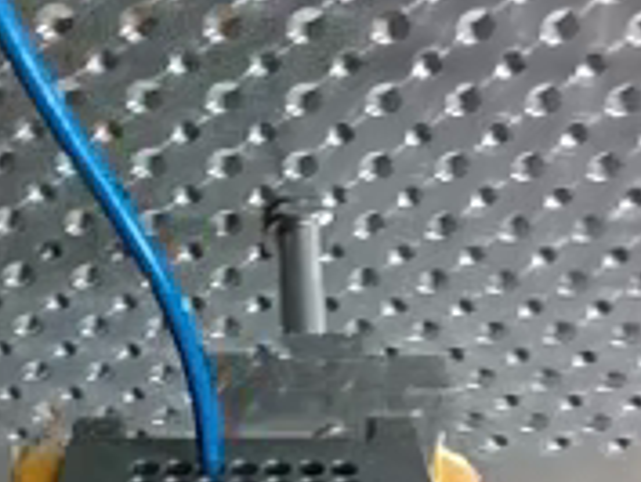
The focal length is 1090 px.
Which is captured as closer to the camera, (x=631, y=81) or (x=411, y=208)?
(x=631, y=81)

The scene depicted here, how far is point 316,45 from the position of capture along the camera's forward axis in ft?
0.888

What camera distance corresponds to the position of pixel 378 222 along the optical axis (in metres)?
0.309

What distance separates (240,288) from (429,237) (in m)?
0.056

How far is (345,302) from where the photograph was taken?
1.063ft

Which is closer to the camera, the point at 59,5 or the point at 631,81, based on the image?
the point at 59,5

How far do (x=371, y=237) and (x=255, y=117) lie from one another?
0.166ft

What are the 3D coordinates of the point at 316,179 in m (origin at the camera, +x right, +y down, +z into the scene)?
(-0.001, -0.016, 0.296)

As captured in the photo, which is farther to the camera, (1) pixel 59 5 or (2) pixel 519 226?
(2) pixel 519 226

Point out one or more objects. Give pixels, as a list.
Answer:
- blue cable (74, 139)
- small metal fixture (338, 378)

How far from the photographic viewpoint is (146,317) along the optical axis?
0.323 meters

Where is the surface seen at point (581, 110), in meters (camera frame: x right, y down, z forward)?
(0.066, -0.033, 0.287)

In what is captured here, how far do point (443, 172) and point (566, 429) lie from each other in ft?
0.374

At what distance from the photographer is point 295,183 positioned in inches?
11.63

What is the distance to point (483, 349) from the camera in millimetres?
338

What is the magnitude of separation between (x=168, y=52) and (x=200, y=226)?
54 millimetres

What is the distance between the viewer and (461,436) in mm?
364

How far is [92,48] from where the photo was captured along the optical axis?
0.268m
